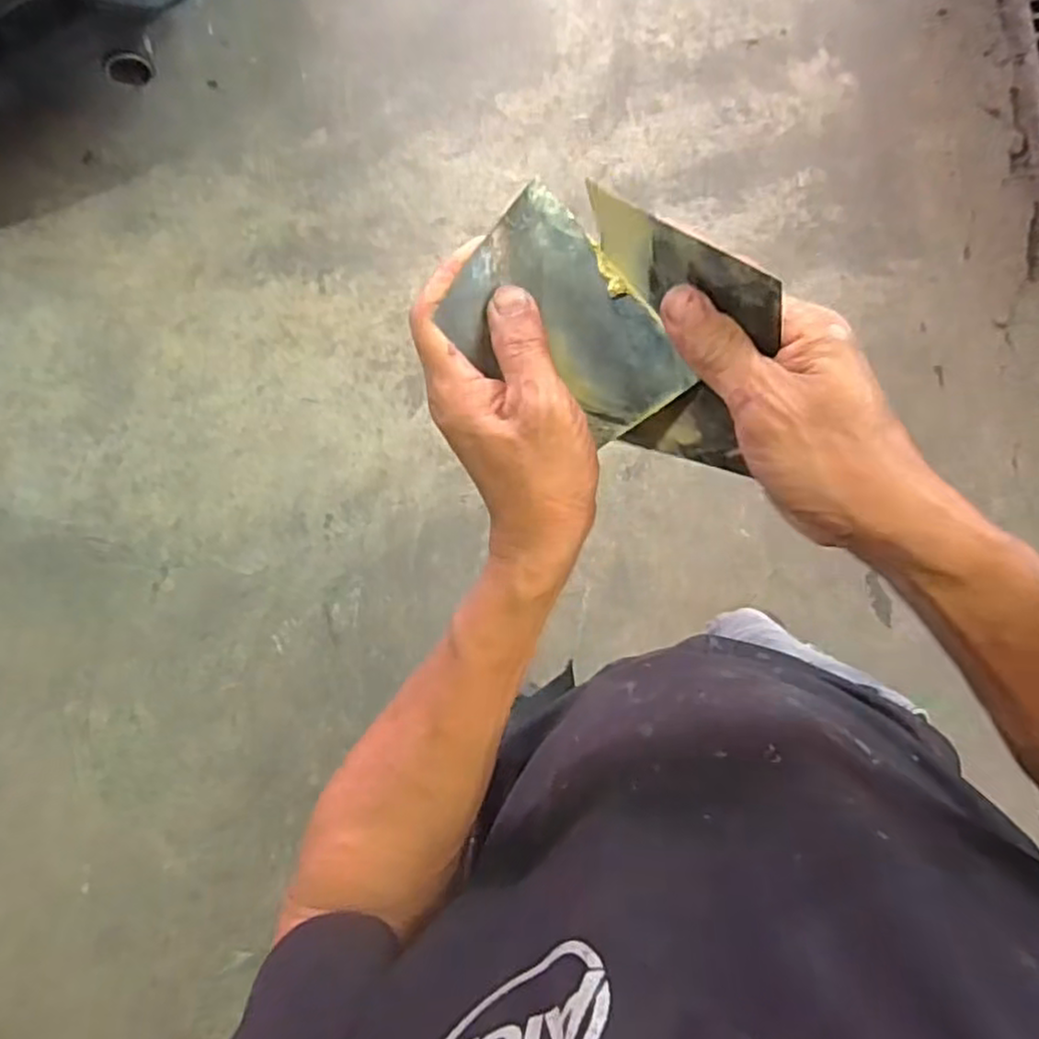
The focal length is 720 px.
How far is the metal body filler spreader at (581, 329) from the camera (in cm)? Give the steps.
Edges: (485, 236), (652, 415)
Physical size ≈ 11.8 cm
Size in pixels = sqrt((652 - 485)^2 + (415 - 236)^2) = 245 px
Distance = focal length * physical size / size in pixels = 720 * 11.8 / 245 = 34.7 cm
